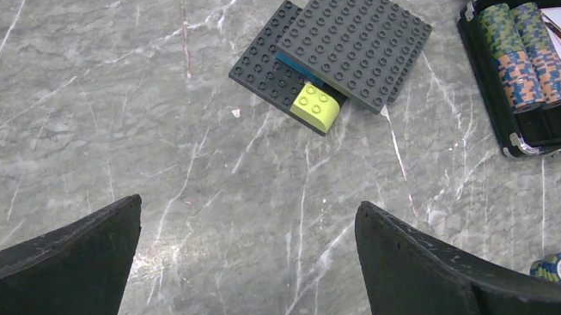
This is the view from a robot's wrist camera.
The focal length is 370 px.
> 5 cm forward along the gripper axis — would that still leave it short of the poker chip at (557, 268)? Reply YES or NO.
YES
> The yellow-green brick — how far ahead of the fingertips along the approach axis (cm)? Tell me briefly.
Approx. 21.5 cm.
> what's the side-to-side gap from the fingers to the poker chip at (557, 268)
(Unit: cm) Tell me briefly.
Roughly 32.4 cm to the right.
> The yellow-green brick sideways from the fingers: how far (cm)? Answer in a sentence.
My estimate is 6.0 cm to the right.
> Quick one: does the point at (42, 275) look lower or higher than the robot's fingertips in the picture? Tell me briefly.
The point at (42, 275) is lower in the picture.
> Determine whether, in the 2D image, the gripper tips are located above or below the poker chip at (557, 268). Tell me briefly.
In the 2D image, the gripper tips are above the poker chip at (557, 268).
